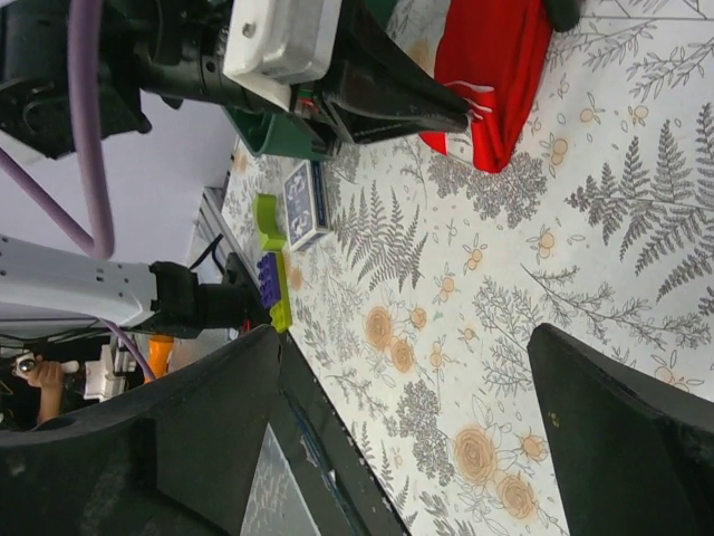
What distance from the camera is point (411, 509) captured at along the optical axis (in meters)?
0.397

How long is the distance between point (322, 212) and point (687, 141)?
362 millimetres

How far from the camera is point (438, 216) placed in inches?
15.21

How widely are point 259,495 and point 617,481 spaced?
0.639 meters

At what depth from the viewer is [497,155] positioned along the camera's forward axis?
1.066 ft

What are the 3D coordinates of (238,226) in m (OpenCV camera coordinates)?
(-0.179, -0.064, 0.763)

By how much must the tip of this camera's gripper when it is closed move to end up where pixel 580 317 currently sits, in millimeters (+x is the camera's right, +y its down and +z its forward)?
(120, 10, 130)

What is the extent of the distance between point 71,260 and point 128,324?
0.320 ft

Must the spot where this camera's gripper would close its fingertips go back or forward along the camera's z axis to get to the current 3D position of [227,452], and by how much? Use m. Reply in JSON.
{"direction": "back", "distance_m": 0.041}

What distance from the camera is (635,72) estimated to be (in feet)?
0.842

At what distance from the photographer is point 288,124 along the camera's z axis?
0.467 m

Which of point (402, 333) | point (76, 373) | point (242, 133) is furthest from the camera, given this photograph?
point (76, 373)

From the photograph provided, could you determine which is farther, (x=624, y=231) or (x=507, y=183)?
(x=507, y=183)

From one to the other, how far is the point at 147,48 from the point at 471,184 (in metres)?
0.225

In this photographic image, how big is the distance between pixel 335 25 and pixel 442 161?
7.73 inches

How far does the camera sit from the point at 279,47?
0.198 m

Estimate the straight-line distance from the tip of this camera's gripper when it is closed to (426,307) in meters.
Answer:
0.249

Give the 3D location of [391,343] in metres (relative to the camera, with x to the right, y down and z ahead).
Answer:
(0.032, 0.067, 0.431)

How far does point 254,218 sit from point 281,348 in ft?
0.563

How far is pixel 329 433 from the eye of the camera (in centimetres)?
51.1

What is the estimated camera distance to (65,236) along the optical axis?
845mm

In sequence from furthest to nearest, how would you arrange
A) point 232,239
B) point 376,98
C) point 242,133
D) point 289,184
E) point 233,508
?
point 232,239 → point 289,184 → point 242,133 → point 376,98 → point 233,508

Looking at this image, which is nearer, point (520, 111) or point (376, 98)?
point (376, 98)

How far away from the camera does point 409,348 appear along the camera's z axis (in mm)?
409

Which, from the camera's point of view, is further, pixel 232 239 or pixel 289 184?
pixel 232 239

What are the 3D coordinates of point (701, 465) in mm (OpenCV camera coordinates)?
(45, 26, 58)

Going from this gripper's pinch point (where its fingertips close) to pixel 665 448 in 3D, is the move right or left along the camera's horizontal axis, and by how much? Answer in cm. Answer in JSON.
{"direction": "right", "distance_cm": 3.0}
